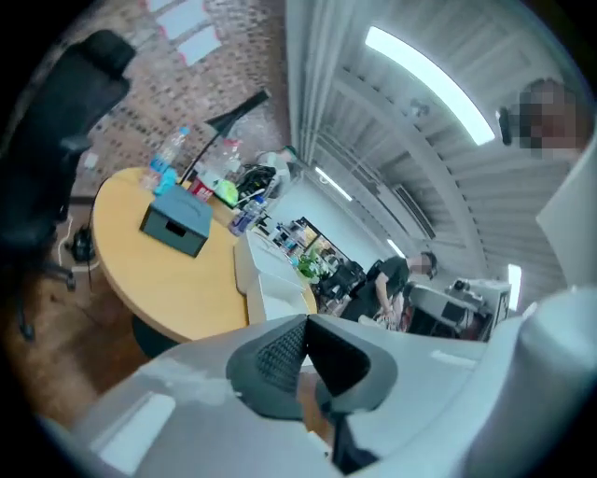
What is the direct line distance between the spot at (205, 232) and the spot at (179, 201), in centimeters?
13
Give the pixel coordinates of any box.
(270, 280)
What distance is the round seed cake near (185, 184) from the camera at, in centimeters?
Not in this picture.
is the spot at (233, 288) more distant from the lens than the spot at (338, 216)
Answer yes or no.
No.
